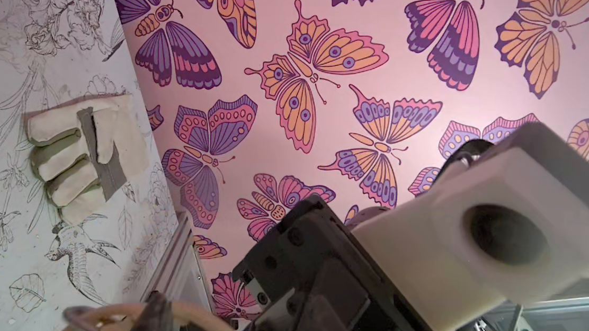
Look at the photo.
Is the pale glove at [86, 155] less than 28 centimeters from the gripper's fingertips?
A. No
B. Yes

A. No

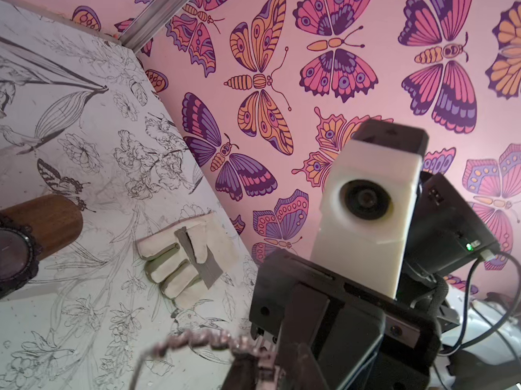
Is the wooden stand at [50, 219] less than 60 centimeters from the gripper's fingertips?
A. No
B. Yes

B. Yes

